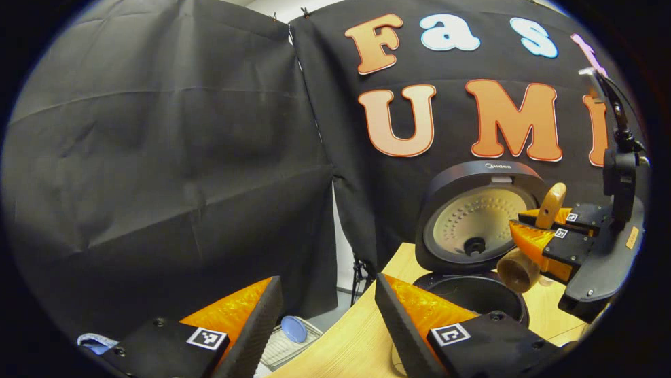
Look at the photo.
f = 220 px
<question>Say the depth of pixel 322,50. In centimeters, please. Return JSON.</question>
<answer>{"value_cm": 94.8}</answer>
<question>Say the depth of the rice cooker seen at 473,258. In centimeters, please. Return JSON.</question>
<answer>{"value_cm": 34.3}</answer>
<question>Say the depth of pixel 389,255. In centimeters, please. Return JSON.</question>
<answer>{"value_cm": 113.7}</answer>
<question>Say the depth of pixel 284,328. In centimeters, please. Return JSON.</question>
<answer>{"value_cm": 93.9}</answer>
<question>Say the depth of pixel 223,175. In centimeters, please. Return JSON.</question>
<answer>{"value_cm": 59.5}</answer>
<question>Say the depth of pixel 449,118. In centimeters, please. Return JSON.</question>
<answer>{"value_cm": 69.0}</answer>
